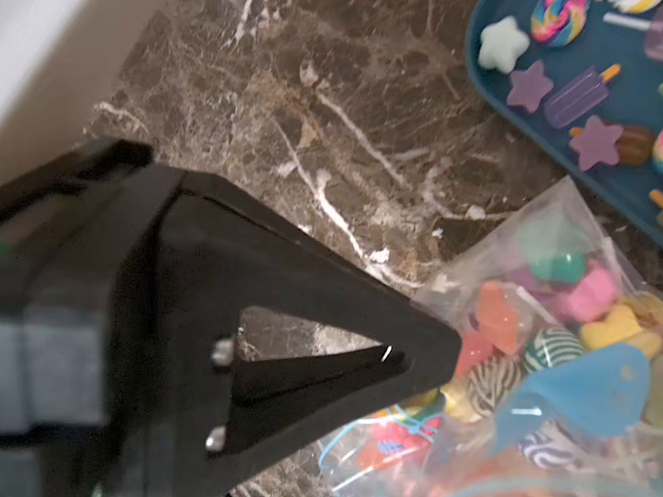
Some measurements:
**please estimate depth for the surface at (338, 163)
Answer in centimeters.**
About 27.6 centimeters.

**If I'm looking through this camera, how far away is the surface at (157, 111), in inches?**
Approximately 14.5 inches.

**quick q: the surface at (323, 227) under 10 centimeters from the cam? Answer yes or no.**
No

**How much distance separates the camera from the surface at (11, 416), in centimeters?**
The surface at (11, 416) sits about 6.5 centimeters away.

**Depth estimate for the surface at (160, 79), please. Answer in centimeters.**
I'd say 36.9 centimeters.

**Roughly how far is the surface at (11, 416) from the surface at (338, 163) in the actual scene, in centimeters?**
About 22.6 centimeters apart.

